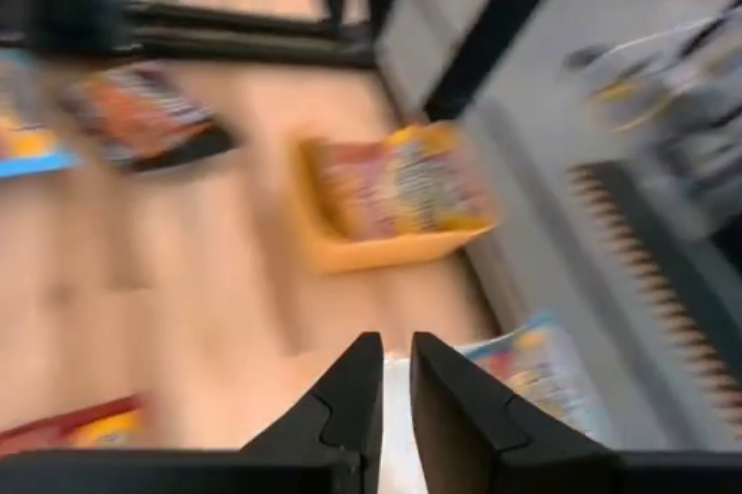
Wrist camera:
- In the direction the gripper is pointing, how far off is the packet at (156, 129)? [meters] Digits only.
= 0.372
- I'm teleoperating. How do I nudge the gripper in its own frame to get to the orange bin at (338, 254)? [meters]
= left 0.025, then down 0.086, then forward 0.327
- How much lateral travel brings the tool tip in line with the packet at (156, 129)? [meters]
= left 0.196
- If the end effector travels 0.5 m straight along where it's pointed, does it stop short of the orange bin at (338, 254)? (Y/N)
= N
